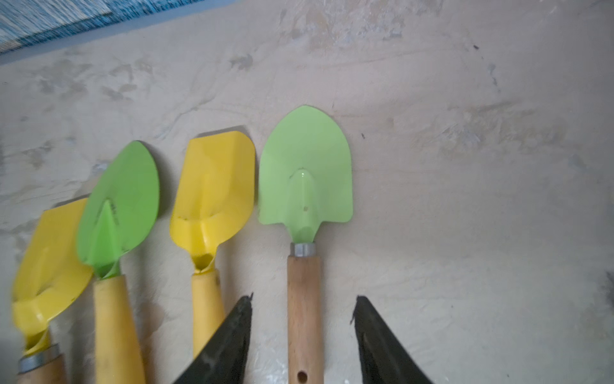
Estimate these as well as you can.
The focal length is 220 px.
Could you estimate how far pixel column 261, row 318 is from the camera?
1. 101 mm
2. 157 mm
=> 2. 157 mm
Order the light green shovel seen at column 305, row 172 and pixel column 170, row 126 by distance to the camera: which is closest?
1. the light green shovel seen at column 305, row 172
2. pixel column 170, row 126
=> 1. the light green shovel seen at column 305, row 172
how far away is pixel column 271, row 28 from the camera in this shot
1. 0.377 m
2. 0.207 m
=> 2. 0.207 m
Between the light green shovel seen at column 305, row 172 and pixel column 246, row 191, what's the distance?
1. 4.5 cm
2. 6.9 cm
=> 1. 4.5 cm
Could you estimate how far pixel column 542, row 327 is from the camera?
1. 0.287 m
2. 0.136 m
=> 2. 0.136 m
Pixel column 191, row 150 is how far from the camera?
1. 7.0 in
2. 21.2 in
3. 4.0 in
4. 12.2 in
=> 1. 7.0 in
